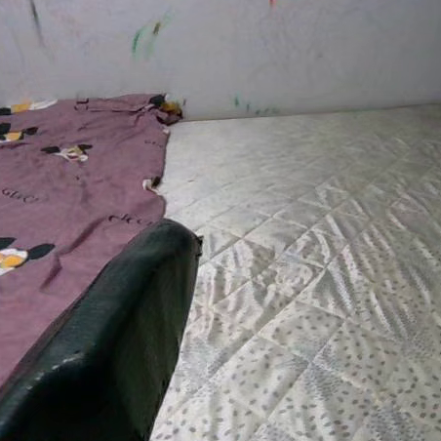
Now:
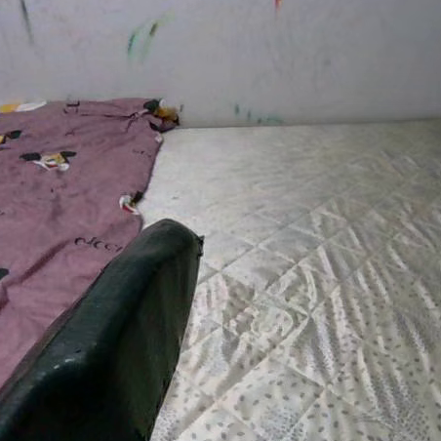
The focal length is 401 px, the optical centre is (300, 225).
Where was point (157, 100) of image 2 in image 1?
[162, 95]
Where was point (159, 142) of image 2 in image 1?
[167, 134]
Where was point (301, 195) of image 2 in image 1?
[306, 174]
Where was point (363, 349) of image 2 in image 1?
[374, 290]
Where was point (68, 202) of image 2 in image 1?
[95, 187]
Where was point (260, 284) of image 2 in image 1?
[279, 246]
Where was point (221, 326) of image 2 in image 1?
[251, 279]
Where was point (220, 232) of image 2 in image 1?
[237, 207]
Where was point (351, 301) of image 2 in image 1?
[360, 255]
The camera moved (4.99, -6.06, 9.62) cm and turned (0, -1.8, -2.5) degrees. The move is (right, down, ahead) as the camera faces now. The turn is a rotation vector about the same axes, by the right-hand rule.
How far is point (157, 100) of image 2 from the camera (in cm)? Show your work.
Match in image 1: (162, 95)
Lens distortion: small
Corrected for the turn = (162, 95) rotated by (0, 1.8, 2.5) degrees = (182, 91)
Parallax in x = 182 - 157 = 25 px
Pixels from centre = 182 - 300 = -118 px
Depth = (focal length · move right - pixels from centre · move ahead) / parallax = (401 · 4.99 - (-118) · 9.62) / 25 = (2000.99 - (-1135.16)) / 25 = 3136.15 / 25 = 125.4 cm
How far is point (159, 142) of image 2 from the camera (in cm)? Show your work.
Match in image 1: (167, 134)
Lens distortion: small
Corrected for the turn = (167, 134) rotated by (0, 1.8, 2.5) degrees = (185, 129)
Parallax in x = 185 - 159 = 26 px
Pixels from centre = 185 - 300 = -115 px
Depth = (focal length · move right - pixels from centre · move ahead) / parallax = (401 · 4.99 - (-115) · 9.62) / 26 = (2000.99 - (-1106.3)) / 26 = 3107.29 / 26 = 119.5 cm
